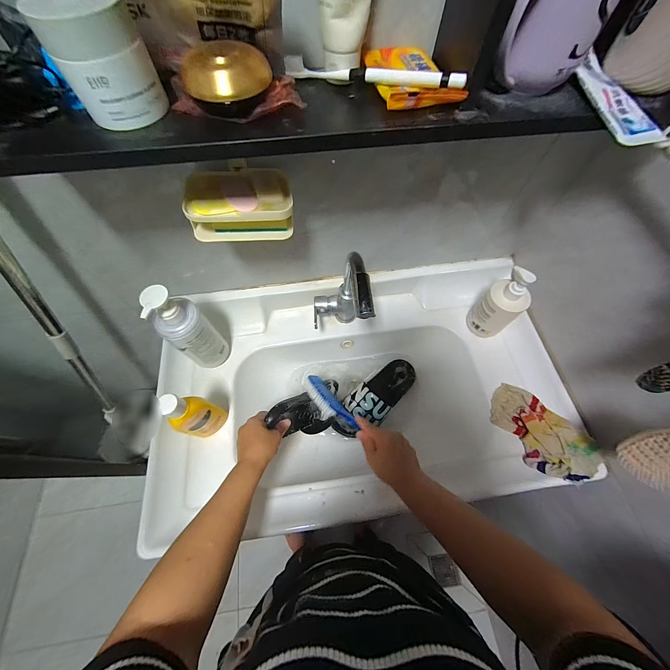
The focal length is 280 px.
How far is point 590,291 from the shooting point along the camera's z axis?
517 millimetres

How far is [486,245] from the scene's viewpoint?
0.678m

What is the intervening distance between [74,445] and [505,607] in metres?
1.814

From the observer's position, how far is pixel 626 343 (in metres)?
0.459

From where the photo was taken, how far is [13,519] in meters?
1.164

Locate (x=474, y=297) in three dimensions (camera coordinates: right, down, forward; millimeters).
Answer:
(341, -92, 696)

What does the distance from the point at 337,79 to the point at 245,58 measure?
0.095m

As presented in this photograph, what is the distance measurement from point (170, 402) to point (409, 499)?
36.9 centimetres

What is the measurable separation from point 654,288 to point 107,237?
84.6 cm

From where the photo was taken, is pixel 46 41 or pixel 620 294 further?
pixel 620 294

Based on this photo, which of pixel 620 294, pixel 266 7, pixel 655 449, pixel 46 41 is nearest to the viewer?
pixel 46 41

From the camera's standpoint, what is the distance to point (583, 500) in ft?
1.877

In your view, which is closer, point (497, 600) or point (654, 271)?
point (497, 600)

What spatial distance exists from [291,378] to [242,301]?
229 mm

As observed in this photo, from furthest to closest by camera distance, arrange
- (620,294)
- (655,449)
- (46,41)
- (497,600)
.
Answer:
(620,294)
(655,449)
(497,600)
(46,41)

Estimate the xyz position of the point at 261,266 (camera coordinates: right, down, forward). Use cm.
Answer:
(-15.2, -14.2, 59.2)

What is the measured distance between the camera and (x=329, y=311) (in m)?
0.629

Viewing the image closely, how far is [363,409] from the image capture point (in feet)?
2.122

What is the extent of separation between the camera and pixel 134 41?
23.2cm

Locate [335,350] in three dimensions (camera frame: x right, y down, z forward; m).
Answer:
(0.001, 0.041, 0.757)

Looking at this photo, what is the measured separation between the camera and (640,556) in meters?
0.476

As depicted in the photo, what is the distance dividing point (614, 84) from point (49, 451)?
81.02 inches

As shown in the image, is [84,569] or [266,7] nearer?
[266,7]
